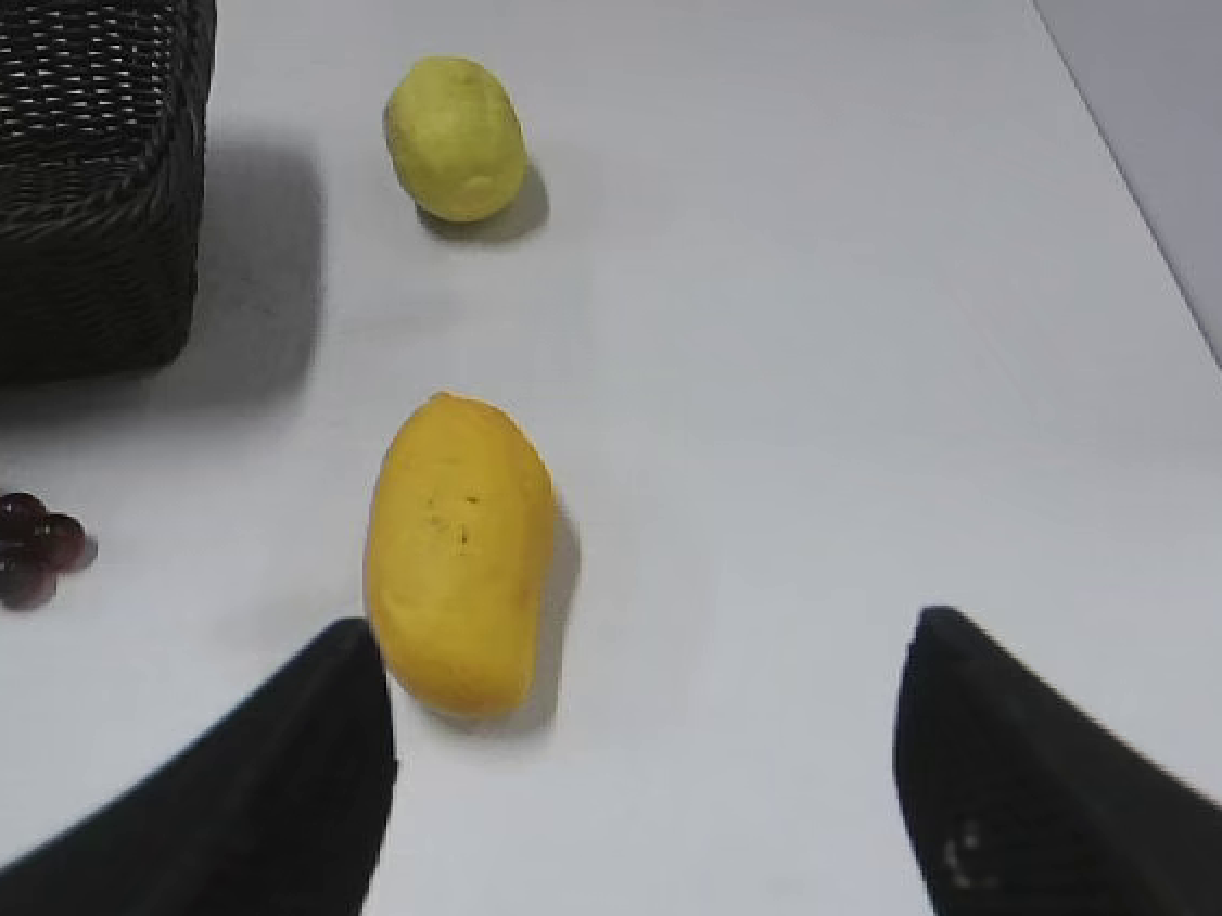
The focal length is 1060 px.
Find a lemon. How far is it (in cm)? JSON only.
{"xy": [456, 137], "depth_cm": 43.2}
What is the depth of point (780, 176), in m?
0.489
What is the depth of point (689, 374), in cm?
41.6
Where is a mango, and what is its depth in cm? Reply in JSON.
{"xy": [461, 554], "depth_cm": 31.0}
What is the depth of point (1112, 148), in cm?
50.9
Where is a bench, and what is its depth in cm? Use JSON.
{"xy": [832, 326], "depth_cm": 43.2}
